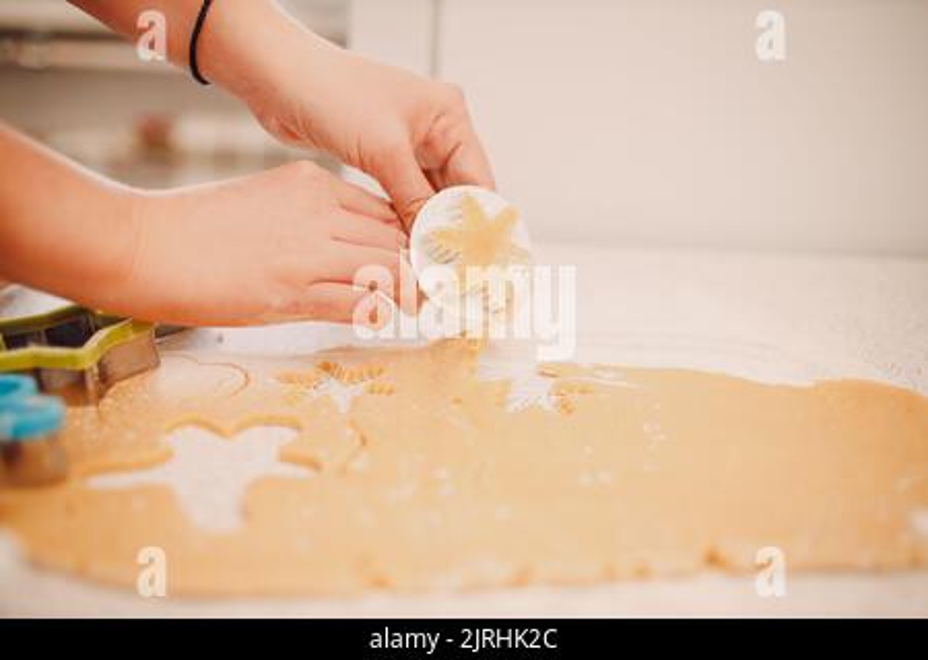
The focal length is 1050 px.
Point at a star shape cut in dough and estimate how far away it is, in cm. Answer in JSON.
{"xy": [213, 473], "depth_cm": 37.2}
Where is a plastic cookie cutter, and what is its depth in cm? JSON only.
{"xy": [471, 254], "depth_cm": 47.5}
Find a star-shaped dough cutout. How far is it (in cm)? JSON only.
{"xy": [479, 240], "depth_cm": 47.4}
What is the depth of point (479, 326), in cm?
51.0
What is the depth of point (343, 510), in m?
0.350
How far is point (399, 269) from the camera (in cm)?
47.0
